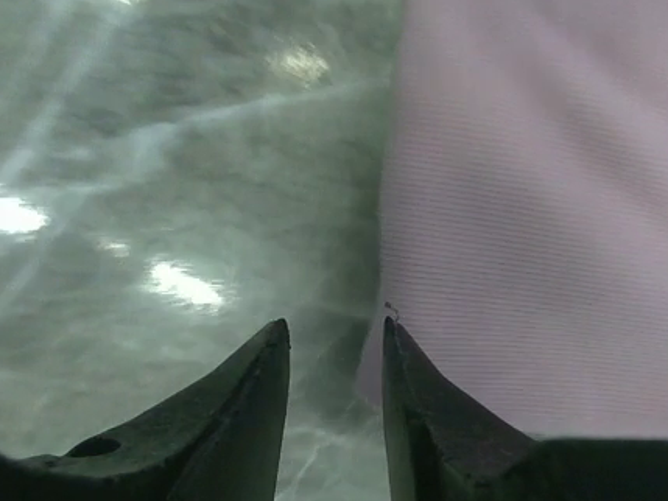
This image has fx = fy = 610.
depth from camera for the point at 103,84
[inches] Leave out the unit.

6.8

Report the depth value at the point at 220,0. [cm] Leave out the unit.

16.9

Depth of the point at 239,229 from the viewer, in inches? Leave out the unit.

7.1

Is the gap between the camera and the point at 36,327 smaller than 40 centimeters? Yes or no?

yes

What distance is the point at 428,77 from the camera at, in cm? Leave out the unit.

17.2

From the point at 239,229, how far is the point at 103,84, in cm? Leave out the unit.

5.5

